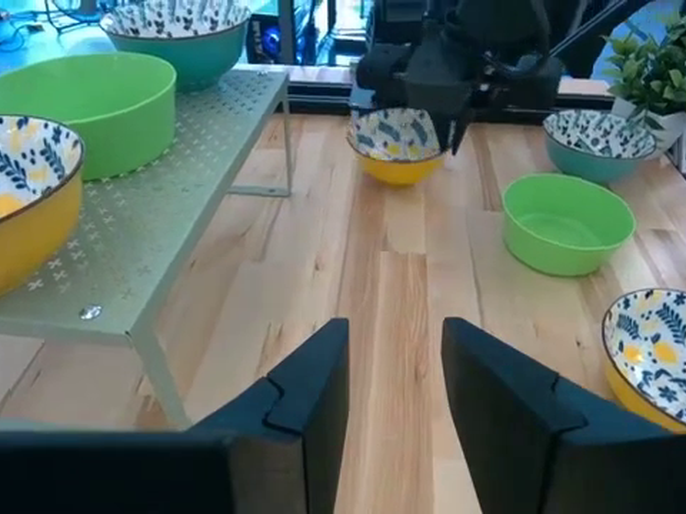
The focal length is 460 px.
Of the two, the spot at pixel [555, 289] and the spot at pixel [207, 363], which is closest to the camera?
the spot at pixel [207, 363]
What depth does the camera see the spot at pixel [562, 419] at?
approximately 0.060 meters
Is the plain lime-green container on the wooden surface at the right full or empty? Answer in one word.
Empty
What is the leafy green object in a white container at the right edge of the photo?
A potted plant
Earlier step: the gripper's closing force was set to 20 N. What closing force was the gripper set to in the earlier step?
The gripper's closing force was set to 20 N.
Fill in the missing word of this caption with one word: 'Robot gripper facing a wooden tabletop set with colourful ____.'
Bowls
